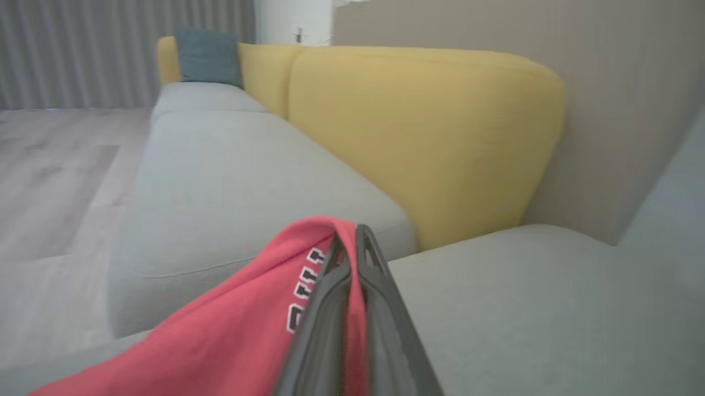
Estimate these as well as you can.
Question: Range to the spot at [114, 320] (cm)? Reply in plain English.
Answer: The range from the camera to the spot at [114, 320] is 37 cm.

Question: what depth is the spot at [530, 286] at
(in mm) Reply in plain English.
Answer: The spot at [530, 286] is at a depth of 360 mm.

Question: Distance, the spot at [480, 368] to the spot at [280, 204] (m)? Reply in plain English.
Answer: Going straight from the spot at [480, 368] to the spot at [280, 204] covers 0.40 m.

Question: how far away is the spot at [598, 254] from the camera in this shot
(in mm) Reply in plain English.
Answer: Relative to the camera, the spot at [598, 254] sits at a depth of 470 mm.

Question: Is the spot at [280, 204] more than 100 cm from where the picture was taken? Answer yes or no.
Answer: no

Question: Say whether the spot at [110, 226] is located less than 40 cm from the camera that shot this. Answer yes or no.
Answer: no

